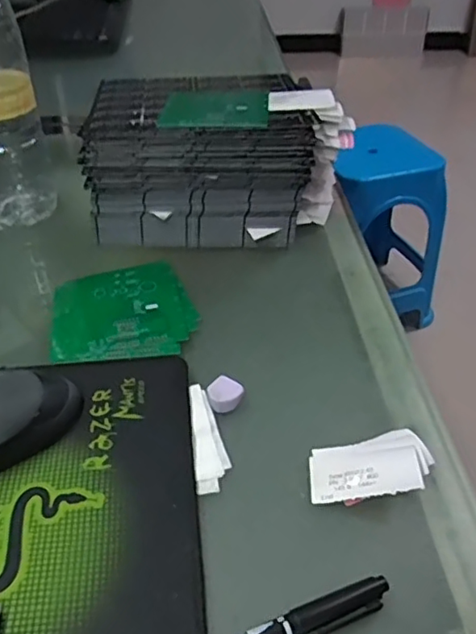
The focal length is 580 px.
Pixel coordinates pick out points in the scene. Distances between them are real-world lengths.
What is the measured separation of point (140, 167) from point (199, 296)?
0.11 metres

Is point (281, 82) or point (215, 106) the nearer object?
point (215, 106)

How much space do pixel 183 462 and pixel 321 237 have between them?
0.26m

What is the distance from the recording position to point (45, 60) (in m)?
0.86

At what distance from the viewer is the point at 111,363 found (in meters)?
0.38

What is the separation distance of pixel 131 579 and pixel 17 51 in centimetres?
39.9

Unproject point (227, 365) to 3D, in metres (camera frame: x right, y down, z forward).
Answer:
(-0.007, 0.033, 0.380)

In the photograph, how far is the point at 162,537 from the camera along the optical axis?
0.909 ft

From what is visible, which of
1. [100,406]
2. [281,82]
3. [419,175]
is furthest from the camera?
[419,175]

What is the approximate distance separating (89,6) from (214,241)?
0.81m

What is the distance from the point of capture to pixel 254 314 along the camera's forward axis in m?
0.43

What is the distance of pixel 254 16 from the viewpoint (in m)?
1.19

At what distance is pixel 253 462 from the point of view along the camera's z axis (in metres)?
0.32

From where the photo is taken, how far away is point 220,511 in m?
0.29

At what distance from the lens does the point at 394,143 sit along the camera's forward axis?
144.7 centimetres

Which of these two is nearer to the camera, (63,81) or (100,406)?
(100,406)

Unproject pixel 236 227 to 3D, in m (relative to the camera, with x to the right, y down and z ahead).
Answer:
(-0.001, -0.072, 0.481)

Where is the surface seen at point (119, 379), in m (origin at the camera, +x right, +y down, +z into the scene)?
(-0.076, 0.040, 0.364)

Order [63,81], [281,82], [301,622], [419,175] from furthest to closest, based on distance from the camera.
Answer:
1. [419,175]
2. [63,81]
3. [281,82]
4. [301,622]

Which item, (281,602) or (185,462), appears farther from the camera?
(185,462)

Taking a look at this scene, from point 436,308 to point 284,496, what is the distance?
144.6 centimetres

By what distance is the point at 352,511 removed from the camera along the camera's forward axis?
0.957ft

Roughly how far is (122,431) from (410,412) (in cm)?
17.3
